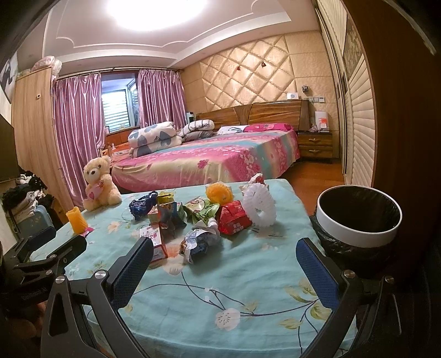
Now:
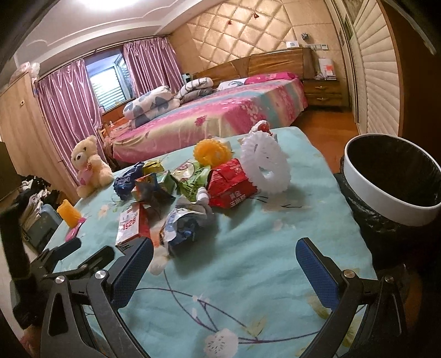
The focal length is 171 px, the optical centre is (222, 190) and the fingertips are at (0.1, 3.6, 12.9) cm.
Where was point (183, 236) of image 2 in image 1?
[200, 247]
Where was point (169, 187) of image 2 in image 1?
[181, 216]
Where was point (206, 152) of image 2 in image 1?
[216, 193]
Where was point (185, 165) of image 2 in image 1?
[197, 200]
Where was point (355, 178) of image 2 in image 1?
[322, 218]
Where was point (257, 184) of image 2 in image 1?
[252, 219]
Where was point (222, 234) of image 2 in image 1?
[226, 250]
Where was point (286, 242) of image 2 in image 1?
[270, 257]
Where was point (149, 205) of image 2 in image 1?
[167, 226]
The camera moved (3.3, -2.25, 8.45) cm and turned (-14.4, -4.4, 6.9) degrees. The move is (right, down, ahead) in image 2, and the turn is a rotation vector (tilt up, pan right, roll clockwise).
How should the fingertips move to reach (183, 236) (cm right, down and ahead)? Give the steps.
In image 1: (200, 247)
Lens distortion: small
Corrected for the turn = (200, 247) rotated by (14.4, 4.4, -6.9) degrees = (218, 203)
Disparity in x = 218 - 183 = 35 px
Pixels from centre = 218 - 222 = -4 px
Depth = (focal length · move right - pixels from centre · move ahead) / disparity = (171 · 3.3 - (-4) · 8.45) / 35 = (564.3 - (-33.8)) / 35 = 598.1 / 35 = 17.1 cm
Right of the camera ≈ -4.1 cm
Down from the camera ≈ 4.8 cm
Offset = (right, down, depth) - fingertips = (-4.1, 4.8, 17.1) - (0.1, 3.6, 12.9) = (-4.2, 1.2, 4.2) cm
Between the fingers? no
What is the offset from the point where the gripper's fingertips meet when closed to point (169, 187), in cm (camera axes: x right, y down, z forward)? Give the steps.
In image 1: (181, 216)
Lens distortion: small
Corrected for the turn = (181, 216) rotated by (14.4, 4.4, -6.9) degrees = (196, 177)
Disparity in x = 196 - 169 = 27 px
Pixels from centre = 196 - 222 = -26 px
Depth = (focal length · move right - pixels from centre · move ahead) / disparity = (171 · 3.3 - (-26) · 8.45) / 27 = (564.3 - (-219.7)) / 27 = 784 / 27 = 29.0 cm
Right of the camera ≈ -9.3 cm
Down from the camera ≈ -0.5 cm
Offset = (right, down, depth) - fingertips = (-9.3, -0.5, 29.0) - (0.1, 3.6, 12.9) = (-9.4, -4.1, 16.1) cm
Between the fingers? no
